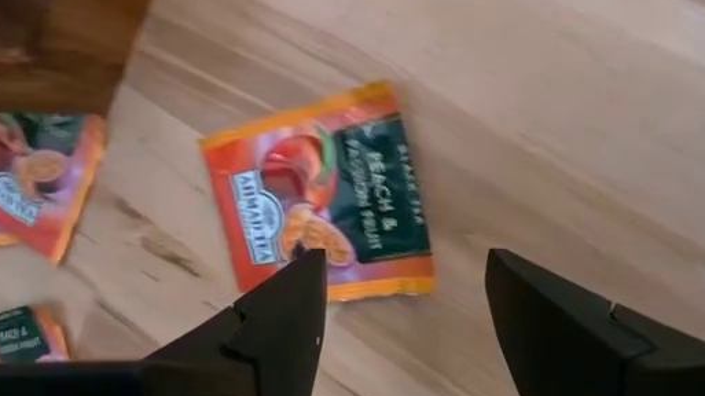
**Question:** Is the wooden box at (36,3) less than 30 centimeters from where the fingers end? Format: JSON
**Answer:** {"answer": true}

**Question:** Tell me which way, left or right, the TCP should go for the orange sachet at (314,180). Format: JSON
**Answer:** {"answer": "left"}

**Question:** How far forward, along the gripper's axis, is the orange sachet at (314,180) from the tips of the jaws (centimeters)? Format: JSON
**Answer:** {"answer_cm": 4.1}

